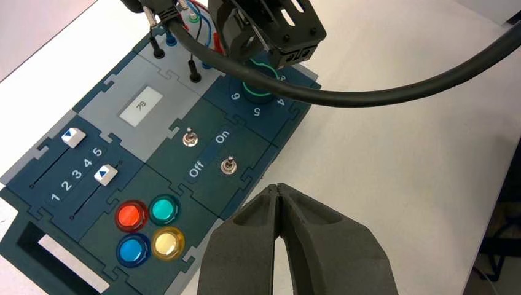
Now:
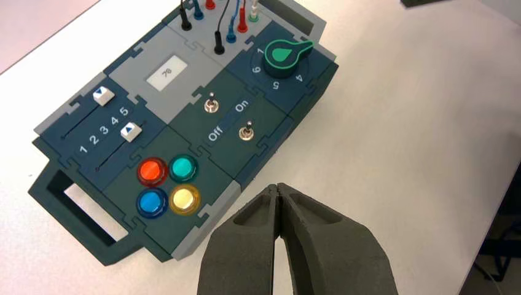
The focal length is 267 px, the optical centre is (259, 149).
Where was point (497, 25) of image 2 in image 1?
[477, 27]
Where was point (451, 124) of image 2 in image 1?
[439, 132]
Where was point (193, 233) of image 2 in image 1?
[179, 280]
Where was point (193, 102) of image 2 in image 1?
[171, 137]
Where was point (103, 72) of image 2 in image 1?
[72, 110]
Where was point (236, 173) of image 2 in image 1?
[221, 210]
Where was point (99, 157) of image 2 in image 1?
[73, 204]
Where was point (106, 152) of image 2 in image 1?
[80, 198]
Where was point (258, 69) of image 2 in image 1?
[237, 96]
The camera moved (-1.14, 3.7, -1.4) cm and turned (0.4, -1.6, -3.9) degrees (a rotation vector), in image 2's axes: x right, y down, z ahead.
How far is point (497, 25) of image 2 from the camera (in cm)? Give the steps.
Same point in image 1: (477, 27)
Lens distortion: small
Without the rotation = (477, 27) rotated by (-0.4, 1.6, 3.9) degrees = (497, 42)
Disparity in y = 42 - 25 = 17 px
Pixels from centre = 42 - 149 = -107 px
Depth = (focal length * move down - pixels from centre * move ahead) / disparity = (267 * 3.7 - (-107) * (-1.4)) / 17 = (987.9 - 149.8) / 17 = 838.1 / 17 = 49.3 cm
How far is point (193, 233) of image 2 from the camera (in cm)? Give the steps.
Same point in image 1: (179, 280)
Lens distortion: small
Without the rotation = (179, 280) rotated by (-0.4, 1.6, 3.9) degrees = (178, 276)
Disparity in y = 276 - 233 = 43 px
Pixels from centre = 276 - 149 = 127 px
Depth = (focal length * move down - pixels from centre * move ahead) / disparity = (267 * 3.7 - 127 * (-1.4)) / 43 = (987.9 - (-177.8)) / 43 = 1165.7 / 43 = 27.1 cm
